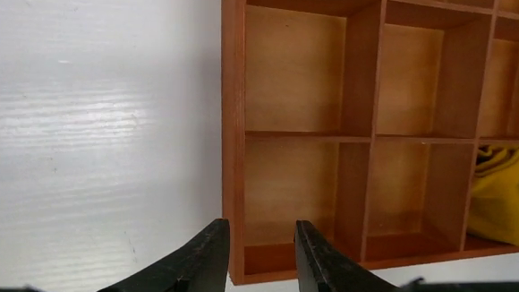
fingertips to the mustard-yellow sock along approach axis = 7.5 centimetres
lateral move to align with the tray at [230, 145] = left 2.0 centimetres
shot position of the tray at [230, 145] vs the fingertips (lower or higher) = higher
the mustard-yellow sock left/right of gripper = right
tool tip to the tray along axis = 6.7 centimetres
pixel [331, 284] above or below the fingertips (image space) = below
